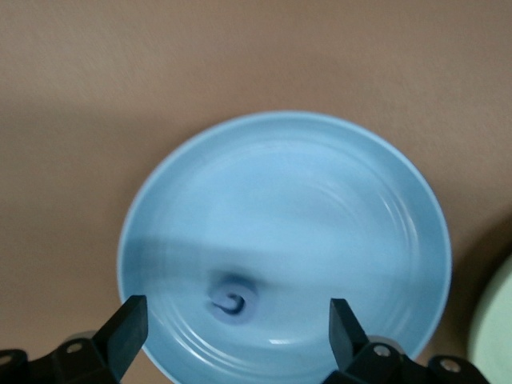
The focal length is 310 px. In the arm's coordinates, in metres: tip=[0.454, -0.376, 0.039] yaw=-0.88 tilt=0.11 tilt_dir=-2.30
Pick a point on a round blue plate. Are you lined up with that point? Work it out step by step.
Round blue plate: at (282, 212)
Where the gripper would land: (241, 280)
Offset right in the picture ≈ 0.028 m
Offset up in the picture ≈ 0.043 m
Picture right, in the arm's axes = (cos(yaw), sin(yaw)) = (cos(-0.88), sin(-0.88)) = (0.637, -0.771)
Picture up, in the arm's axes = (-sin(yaw), cos(yaw)) = (0.771, 0.637)
Move = offset right × picture right + offset up × picture up = 0.028 × (0.637, -0.771) + 0.043 × (0.771, 0.637) = (0.051, 0.006) m
Goal = tip + move = (0.454, -0.376) + (0.051, 0.006) = (0.505, -0.370) m
Length of the move = √(0.051² + 0.006²) = 0.051 m
Lined up (within 0.02 m)? 0.051 ≥ 0.02, so no
